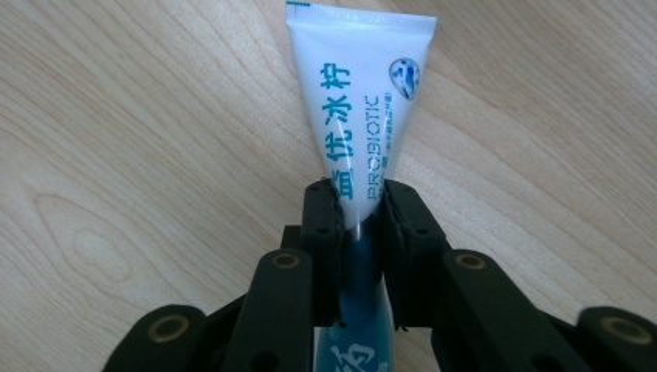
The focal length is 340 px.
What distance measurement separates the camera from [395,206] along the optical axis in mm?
87

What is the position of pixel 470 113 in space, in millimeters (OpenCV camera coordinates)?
(51, -26, 118)

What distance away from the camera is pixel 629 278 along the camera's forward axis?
4.70 inches

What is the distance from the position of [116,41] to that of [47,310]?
3.99 inches

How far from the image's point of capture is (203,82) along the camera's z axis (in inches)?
4.70

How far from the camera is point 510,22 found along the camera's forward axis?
117 mm

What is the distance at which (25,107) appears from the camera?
0.121 meters

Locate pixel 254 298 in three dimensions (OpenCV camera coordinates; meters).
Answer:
(-0.013, 0.020, 0.060)

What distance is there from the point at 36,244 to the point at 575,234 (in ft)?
0.639

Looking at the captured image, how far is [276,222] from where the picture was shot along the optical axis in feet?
0.395

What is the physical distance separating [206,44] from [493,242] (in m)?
0.124

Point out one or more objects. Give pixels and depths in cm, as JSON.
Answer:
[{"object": "white toothpaste tube", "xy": [357, 117], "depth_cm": 8.6}]

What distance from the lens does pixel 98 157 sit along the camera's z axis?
0.121 metres

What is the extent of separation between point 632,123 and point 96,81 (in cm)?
19.1

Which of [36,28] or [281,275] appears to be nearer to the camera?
[281,275]

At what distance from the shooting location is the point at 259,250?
0.396 ft
